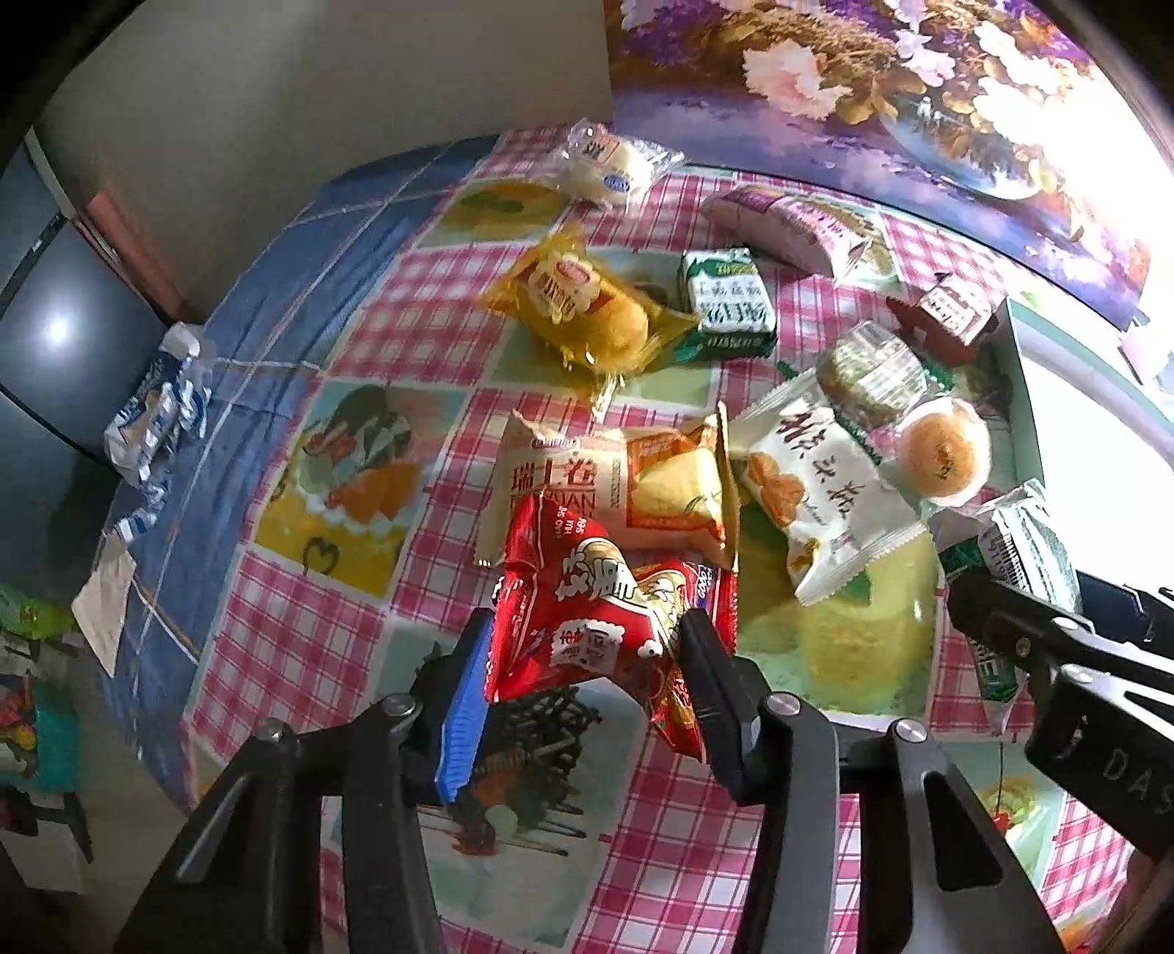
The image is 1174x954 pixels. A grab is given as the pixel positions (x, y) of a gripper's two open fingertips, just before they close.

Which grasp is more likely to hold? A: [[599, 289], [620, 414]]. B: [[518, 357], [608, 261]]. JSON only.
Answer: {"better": "B", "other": "finger_hits_object"}

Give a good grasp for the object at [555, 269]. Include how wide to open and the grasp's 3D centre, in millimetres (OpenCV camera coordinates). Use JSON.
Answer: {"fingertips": [[506, 343], [660, 302]], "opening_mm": 81, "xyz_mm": [-1, -92, 212]}

